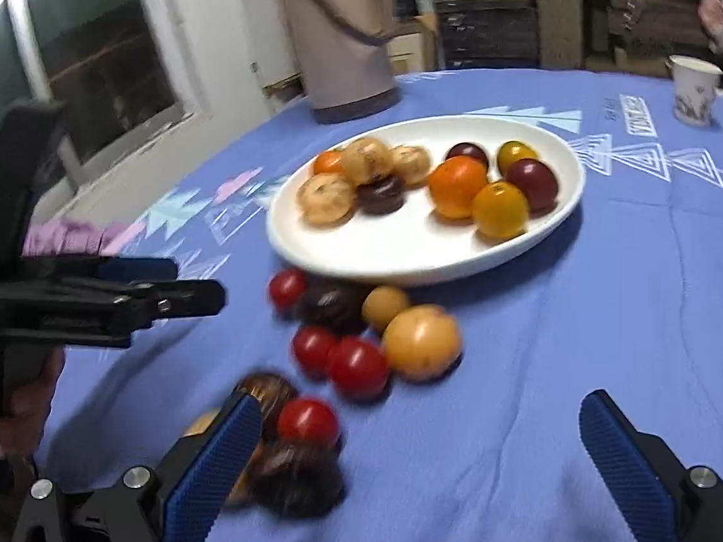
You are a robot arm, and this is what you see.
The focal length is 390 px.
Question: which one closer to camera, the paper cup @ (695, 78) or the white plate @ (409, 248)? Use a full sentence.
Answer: Between the paper cup @ (695, 78) and the white plate @ (409, 248), the one closer to the camera is the white plate.

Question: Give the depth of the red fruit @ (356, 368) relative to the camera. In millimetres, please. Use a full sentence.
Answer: The red fruit @ (356, 368) appears at a camera distance of 185 millimetres.

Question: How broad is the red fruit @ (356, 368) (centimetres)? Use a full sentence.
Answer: Side to side, the width of the red fruit @ (356, 368) is about 3.2 centimetres.

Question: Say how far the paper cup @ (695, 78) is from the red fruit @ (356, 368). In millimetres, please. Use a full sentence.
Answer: Measured point to point, the paper cup @ (695, 78) and the red fruit @ (356, 368) are 510 millimetres apart.

